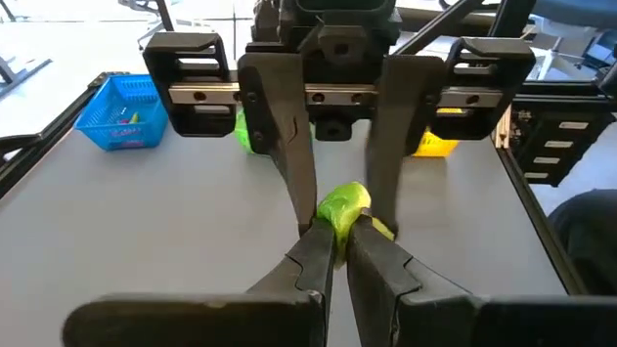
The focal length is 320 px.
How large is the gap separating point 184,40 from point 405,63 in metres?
0.10

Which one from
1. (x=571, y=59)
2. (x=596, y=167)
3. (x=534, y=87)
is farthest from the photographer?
(x=571, y=59)

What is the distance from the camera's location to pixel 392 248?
7.9 centimetres

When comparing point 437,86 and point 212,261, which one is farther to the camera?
point 212,261

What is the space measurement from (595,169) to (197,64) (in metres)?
1.97

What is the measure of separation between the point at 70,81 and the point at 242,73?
9.687 ft

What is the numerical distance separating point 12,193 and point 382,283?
1.913ft

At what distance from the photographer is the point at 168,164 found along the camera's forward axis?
1.582ft

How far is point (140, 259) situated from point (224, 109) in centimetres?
27.8

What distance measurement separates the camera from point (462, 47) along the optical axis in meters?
0.15

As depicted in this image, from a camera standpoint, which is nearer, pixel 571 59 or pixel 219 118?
pixel 219 118

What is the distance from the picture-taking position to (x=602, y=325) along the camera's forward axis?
0.03m

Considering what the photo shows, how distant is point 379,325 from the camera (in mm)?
65

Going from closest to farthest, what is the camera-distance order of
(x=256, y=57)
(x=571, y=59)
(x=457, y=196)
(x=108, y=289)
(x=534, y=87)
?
(x=256, y=57), (x=108, y=289), (x=457, y=196), (x=534, y=87), (x=571, y=59)

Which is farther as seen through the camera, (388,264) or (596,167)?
(596,167)

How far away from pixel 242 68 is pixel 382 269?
106mm

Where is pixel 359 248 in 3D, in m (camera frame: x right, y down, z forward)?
(0.013, 0.019, 0.081)

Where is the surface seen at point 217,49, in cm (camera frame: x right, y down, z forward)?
(-4.1, -5.6, 14.2)

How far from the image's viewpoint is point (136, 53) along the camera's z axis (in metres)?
2.70

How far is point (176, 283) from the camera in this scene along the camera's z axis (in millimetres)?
345

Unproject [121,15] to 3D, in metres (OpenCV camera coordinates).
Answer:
(-1.794, -1.522, 3.046)

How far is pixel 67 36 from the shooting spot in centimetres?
298.0

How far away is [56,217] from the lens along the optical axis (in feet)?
1.37
